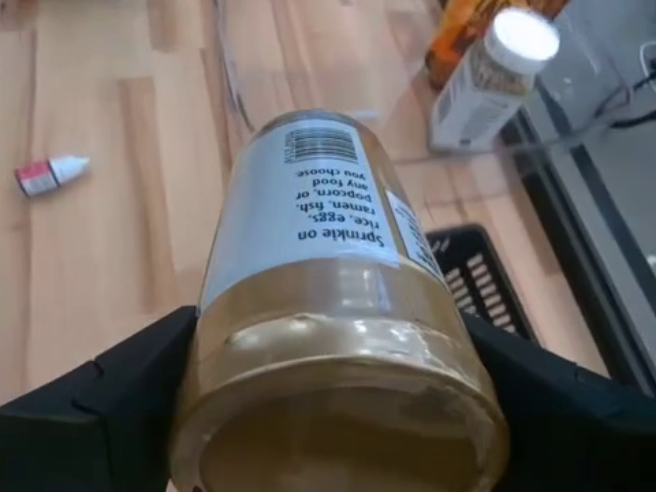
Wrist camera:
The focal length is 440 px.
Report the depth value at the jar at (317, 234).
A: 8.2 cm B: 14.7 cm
A
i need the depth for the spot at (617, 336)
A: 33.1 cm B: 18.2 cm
A
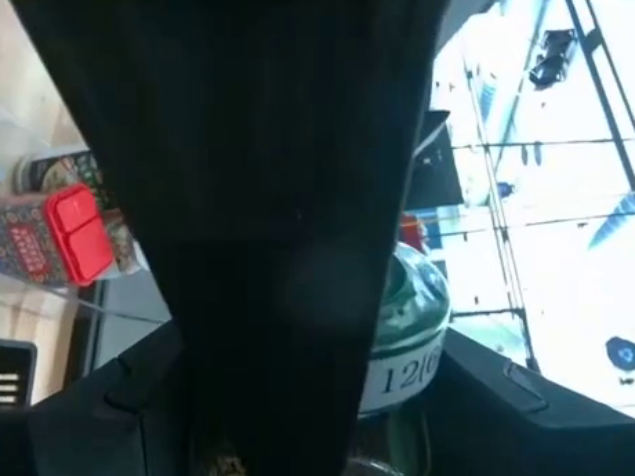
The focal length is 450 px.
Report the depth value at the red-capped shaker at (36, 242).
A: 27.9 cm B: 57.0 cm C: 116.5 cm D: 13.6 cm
A
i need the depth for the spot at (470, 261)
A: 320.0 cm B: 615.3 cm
A
